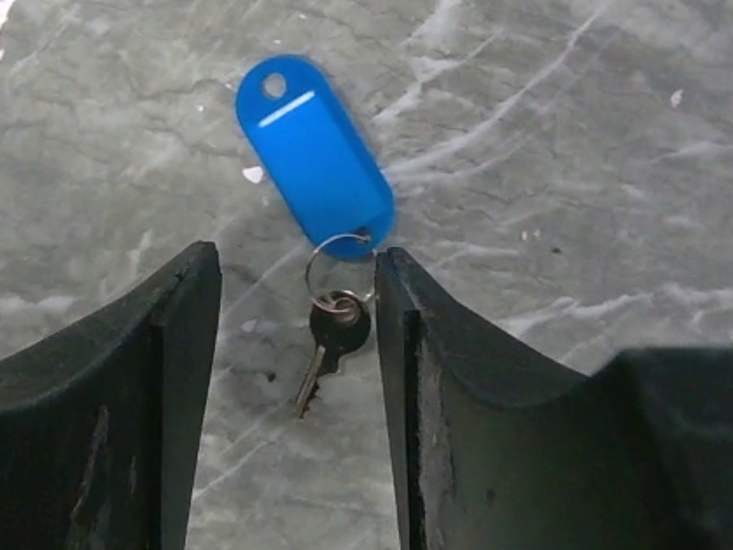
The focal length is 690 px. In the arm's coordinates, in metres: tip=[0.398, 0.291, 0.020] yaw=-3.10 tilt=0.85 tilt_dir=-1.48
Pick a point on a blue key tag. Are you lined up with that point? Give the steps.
Blue key tag: at (296, 123)
Where the gripper would land if it went straight down: (310, 248)
Gap right in the picture ≈ -0.004 m
Gap up in the picture ≈ 0.028 m
Picture right, in the arm's axes = (cos(yaw), sin(yaw)) = (cos(-3.10), sin(-3.10)) = (-0.999, -0.042)
Picture up, in the arm's axes = (-sin(yaw), cos(yaw)) = (0.042, -0.999)
Move = gap right · picture right + gap up · picture up = -0.004 · (-0.999, -0.042) + 0.028 · (0.042, -0.999) = (0.005, -0.028) m
New position = tip + move = (0.398, 0.291) + (0.005, -0.028) = (0.403, 0.263) m
Length of the move = √(0.005² + (-0.028)²) = 0.028 m
Lined up (within 0.02 m)? 0.028 ≥ 0.02, so no
